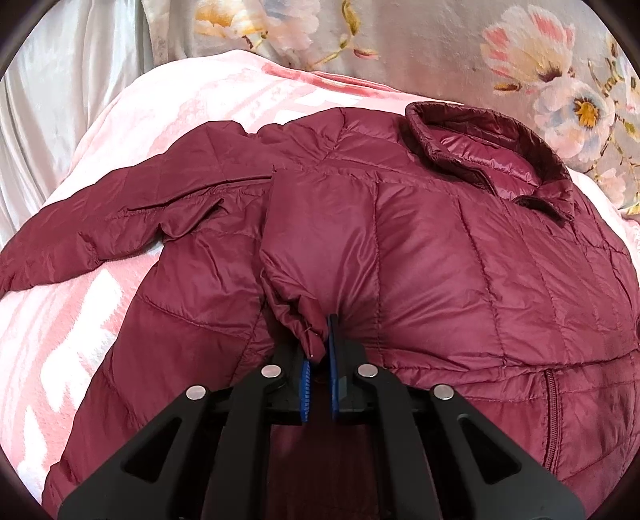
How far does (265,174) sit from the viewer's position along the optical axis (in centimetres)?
18.0

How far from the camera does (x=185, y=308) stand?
0.11 meters

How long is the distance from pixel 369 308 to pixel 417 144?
198mm

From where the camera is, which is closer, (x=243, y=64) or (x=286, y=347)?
(x=286, y=347)

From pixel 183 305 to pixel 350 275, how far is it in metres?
0.09

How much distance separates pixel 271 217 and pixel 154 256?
9.0 centimetres

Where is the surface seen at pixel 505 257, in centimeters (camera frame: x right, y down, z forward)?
(12.0, -0.1, 12.6)

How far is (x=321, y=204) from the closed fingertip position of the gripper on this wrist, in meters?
0.07

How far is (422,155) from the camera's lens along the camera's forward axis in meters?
0.22

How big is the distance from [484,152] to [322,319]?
0.28 m

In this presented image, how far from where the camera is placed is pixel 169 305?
0.11 m

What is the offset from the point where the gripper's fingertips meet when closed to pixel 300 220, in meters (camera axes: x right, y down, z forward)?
(-0.010, -0.056, 0.003)

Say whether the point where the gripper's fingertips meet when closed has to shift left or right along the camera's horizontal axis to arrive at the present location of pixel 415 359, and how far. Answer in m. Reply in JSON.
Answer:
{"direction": "right", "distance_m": 0.043}

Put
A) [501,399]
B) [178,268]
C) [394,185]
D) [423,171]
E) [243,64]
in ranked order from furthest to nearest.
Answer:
[243,64] > [423,171] > [394,185] > [178,268] > [501,399]

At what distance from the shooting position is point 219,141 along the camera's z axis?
201 millimetres

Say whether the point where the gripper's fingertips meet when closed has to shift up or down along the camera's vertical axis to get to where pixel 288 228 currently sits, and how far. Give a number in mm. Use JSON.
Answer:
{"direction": "up", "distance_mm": 52}

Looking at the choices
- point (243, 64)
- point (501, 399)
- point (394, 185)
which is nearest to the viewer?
point (501, 399)

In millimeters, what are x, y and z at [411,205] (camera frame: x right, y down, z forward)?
(58, -34, 145)

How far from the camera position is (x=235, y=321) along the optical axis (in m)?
0.11

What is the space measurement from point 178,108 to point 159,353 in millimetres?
323

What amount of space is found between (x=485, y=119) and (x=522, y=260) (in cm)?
21.2

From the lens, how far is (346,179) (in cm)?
16.7

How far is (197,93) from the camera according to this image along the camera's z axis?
0.26m

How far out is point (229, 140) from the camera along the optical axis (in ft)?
0.67

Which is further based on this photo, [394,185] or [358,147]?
[358,147]

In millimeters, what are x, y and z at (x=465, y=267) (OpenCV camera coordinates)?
(79, 5, 117)

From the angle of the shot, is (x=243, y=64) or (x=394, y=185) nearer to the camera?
(x=394, y=185)
